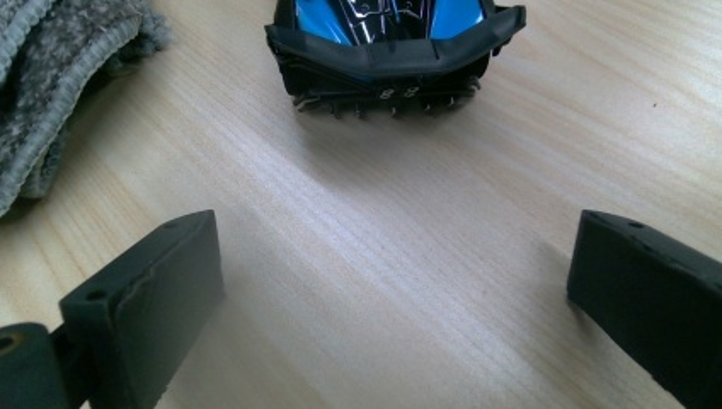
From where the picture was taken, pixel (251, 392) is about 9 centimeters away.
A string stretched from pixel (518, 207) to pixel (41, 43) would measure 15 centimeters.
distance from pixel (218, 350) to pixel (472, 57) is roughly 10 centimeters
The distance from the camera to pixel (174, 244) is 7 centimeters.
